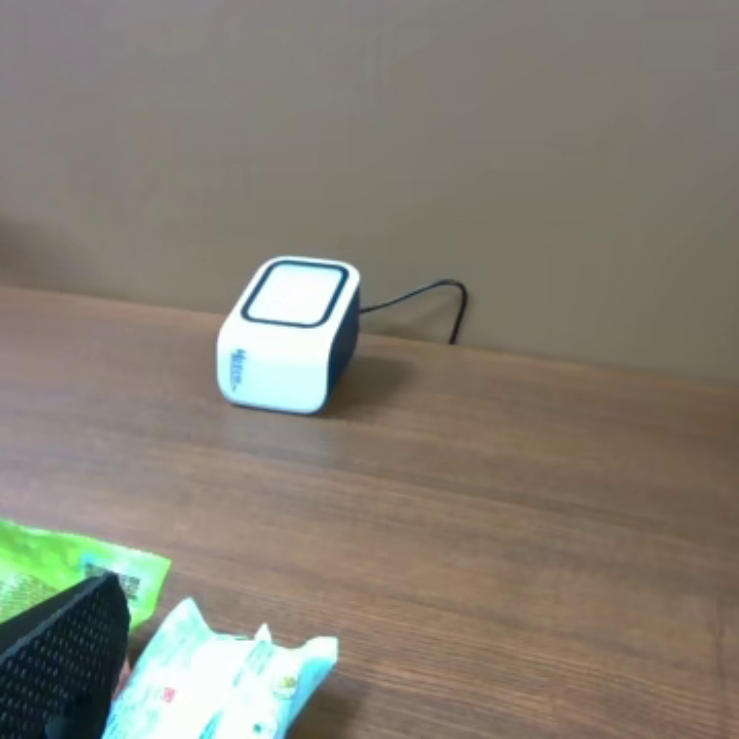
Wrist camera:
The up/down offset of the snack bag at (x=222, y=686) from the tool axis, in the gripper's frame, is 0.147m down.
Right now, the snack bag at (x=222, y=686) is 0.202m from the gripper tips.
